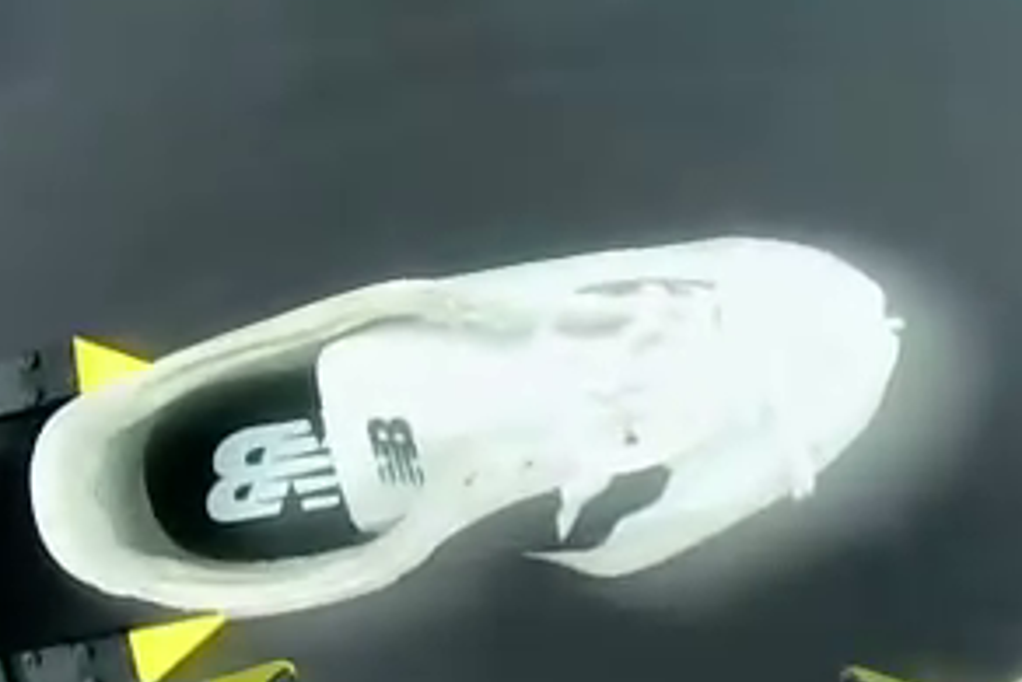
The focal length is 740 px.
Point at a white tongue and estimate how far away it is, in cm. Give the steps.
Pixel: (428, 403)
Endpoints: (331, 447), (531, 362)
Apparent size = √((531 - 331)² + (447 - 362)²) = 217 px
Real size ≈ 5.7 cm
Depth = focal length × real size / apparent size = 740 × 5.7 / 217 = 19.4 cm
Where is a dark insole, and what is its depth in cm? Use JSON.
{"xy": [239, 473], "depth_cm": 22.0}
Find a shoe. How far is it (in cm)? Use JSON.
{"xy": [645, 389], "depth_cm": 20.5}
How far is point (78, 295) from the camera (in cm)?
24.6
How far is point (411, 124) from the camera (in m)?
0.282
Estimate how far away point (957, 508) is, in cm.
31.7
